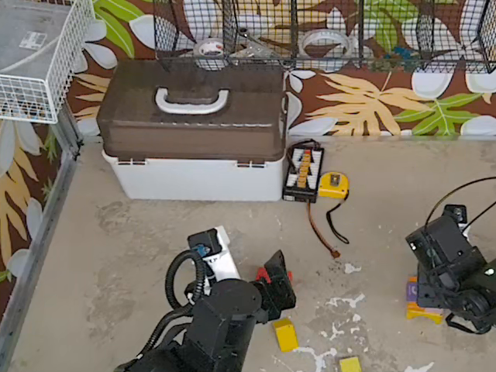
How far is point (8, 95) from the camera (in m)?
0.80
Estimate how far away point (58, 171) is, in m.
1.23
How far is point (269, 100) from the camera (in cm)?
100.6
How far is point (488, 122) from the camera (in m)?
1.24
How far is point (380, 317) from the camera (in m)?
0.97
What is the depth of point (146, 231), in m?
1.08
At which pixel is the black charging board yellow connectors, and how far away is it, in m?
(305, 159), 1.171 m
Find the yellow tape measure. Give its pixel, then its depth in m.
(333, 184), 1.128 m
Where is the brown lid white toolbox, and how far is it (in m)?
(173, 132), 0.986 m
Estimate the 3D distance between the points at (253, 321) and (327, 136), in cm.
71.8
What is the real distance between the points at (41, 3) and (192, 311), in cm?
66.8
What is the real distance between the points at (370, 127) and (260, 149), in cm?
33.1
